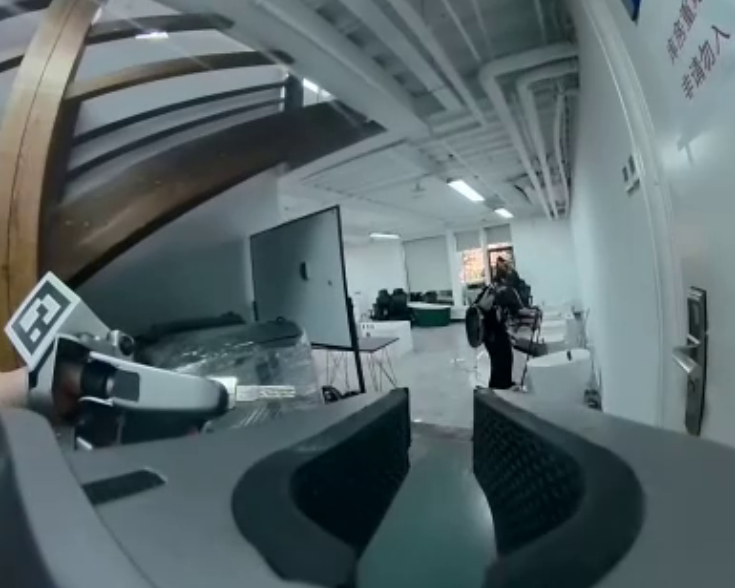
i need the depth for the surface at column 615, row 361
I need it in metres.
Somewhere near 1.377 m.
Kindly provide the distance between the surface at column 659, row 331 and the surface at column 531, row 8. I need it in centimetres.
Around 167.1 cm.
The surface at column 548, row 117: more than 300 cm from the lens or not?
No.
